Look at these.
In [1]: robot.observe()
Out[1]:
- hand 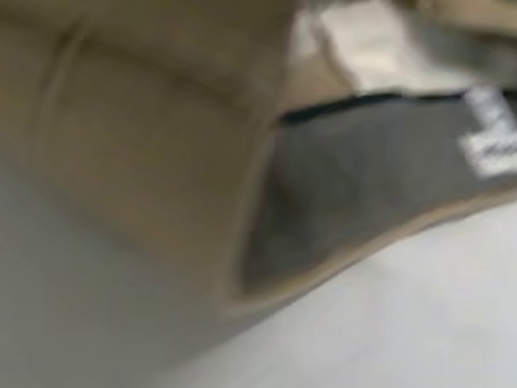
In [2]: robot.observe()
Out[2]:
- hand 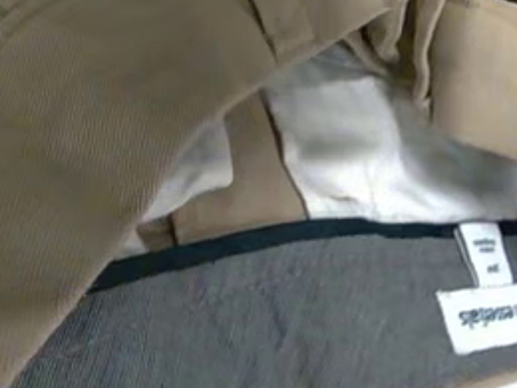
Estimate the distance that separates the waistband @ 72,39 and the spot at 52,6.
The distance is about 8 mm.

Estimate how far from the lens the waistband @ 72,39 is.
Depth: 153 mm.

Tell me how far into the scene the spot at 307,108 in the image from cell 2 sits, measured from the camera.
204 mm or so.

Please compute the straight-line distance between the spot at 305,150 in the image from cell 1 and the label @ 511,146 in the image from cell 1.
Around 111 mm, point to point.

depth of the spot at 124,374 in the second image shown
The camera is 145 mm from the spot at 124,374 in the second image shown.

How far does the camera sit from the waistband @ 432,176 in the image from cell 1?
It's 265 mm away.

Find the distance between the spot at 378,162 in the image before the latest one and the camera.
Roughly 252 mm from the viewpoint.

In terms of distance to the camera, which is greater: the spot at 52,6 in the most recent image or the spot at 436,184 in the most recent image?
The spot at 436,184 in the most recent image is deeper.

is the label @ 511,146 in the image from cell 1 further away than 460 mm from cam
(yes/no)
No.

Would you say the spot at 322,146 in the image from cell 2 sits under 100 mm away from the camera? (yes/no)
No.

